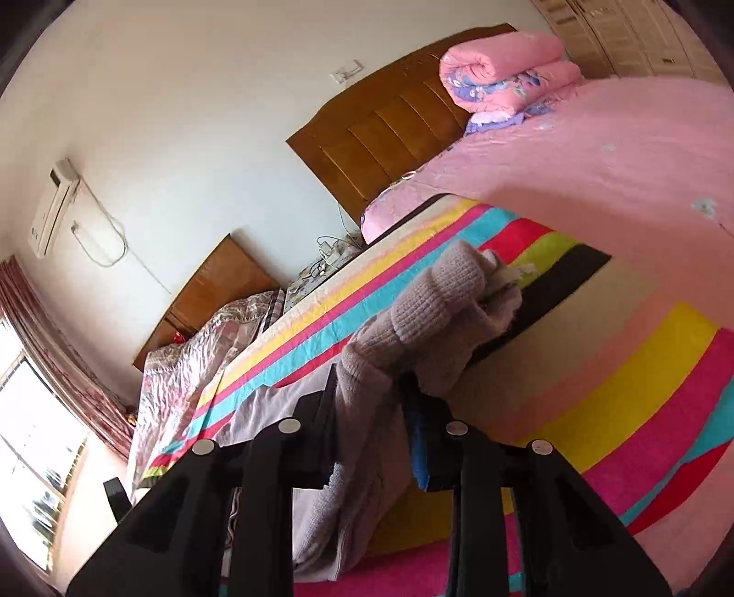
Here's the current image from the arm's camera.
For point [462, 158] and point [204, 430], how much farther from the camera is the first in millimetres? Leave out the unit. 510
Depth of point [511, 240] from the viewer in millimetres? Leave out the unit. 304
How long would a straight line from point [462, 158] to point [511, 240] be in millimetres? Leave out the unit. 900
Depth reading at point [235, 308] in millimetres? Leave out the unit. 1551
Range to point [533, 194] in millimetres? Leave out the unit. 505
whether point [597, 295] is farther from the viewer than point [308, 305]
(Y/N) N
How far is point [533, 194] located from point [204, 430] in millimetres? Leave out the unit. 884
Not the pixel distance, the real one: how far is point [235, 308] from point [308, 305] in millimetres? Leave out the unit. 1186
